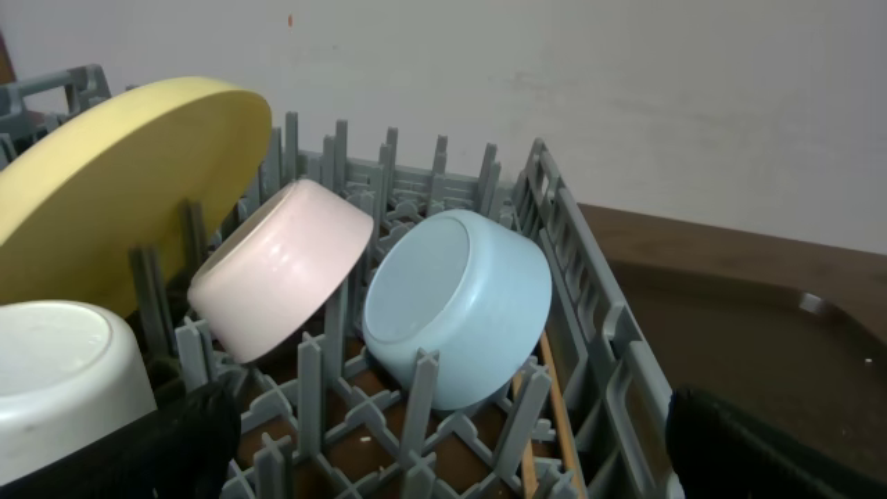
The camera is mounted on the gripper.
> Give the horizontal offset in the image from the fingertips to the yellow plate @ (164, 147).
It comes to 0.118 m to the left.
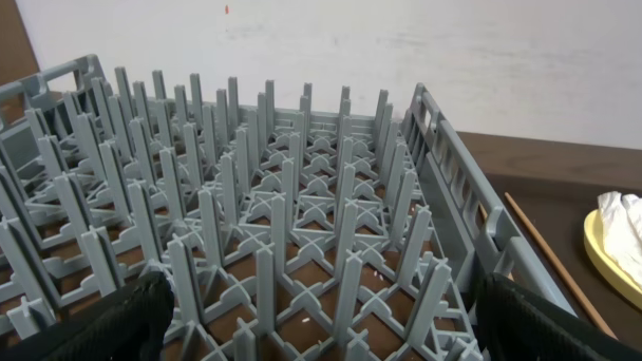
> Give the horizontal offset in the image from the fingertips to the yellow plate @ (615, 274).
It comes to 0.270 m to the right.
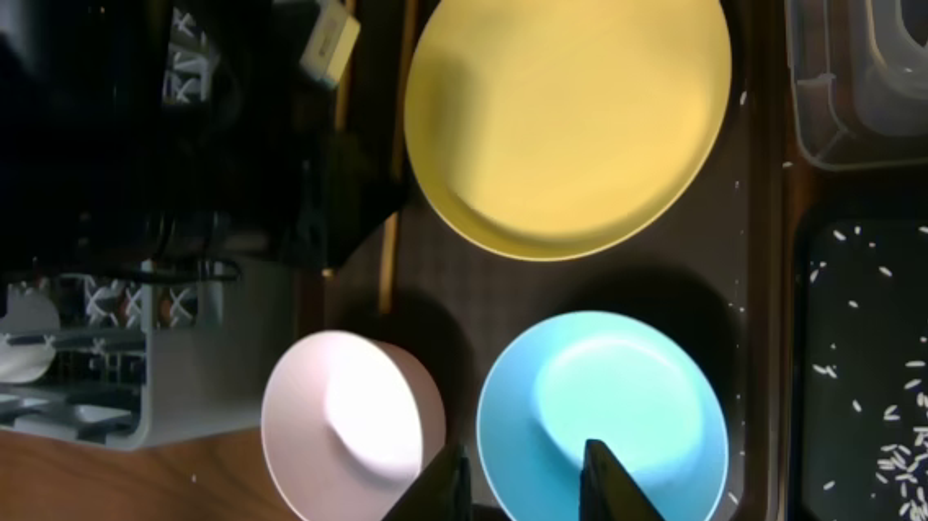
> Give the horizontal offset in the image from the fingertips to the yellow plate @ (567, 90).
It comes to 0.026 m to the right.
